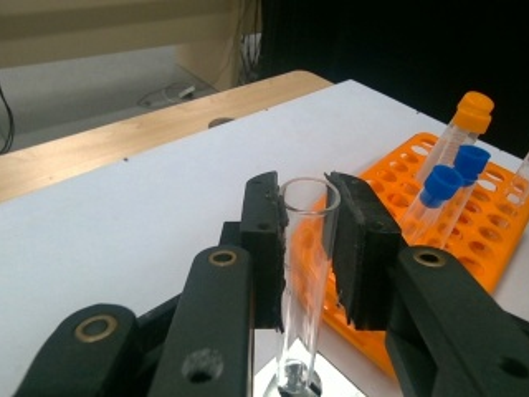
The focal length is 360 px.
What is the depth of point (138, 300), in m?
0.246
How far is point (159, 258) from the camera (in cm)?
27.5
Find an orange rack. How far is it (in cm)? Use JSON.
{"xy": [483, 242], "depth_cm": 26.1}
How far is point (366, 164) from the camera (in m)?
0.407
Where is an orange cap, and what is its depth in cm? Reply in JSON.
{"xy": [475, 105], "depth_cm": 24.2}
